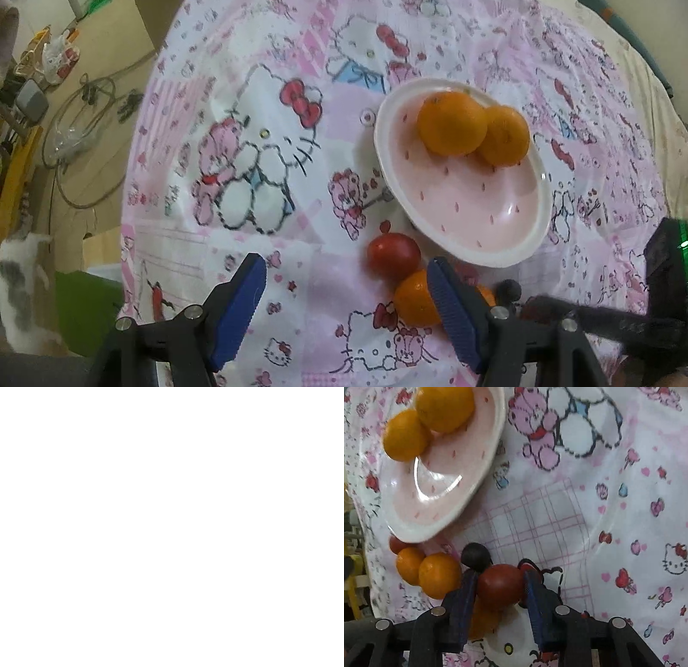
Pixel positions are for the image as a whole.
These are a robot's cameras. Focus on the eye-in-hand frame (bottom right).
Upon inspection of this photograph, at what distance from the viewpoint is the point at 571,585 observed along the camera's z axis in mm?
107

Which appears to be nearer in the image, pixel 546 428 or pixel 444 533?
pixel 546 428

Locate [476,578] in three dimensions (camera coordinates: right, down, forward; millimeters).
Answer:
(-24, 32, 115)

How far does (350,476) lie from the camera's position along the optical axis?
1.059 feet

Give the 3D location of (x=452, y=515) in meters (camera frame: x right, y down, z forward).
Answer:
(-0.045, -0.008, 0.131)

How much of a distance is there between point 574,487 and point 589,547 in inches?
1.44

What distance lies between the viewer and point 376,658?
40 mm

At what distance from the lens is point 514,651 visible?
12.3cm

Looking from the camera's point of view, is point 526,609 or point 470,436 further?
point 470,436

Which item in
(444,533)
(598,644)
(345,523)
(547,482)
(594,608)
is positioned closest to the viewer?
(598,644)

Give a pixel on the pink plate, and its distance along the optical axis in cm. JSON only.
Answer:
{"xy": [477, 475], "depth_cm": 12.6}

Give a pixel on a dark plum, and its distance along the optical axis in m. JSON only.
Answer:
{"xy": [476, 557], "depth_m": 0.142}

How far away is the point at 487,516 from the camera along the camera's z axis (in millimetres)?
147

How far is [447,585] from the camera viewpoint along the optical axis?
0.482 feet

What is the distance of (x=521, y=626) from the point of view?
126 mm

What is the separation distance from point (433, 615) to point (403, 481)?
205 millimetres

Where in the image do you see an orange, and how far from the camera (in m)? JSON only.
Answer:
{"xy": [483, 619], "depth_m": 0.121}

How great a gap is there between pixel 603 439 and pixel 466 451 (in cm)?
12.2

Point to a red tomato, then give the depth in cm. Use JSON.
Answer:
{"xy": [500, 584], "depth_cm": 11.0}

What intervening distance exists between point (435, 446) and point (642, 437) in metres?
0.202

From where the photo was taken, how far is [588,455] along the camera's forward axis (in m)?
0.106
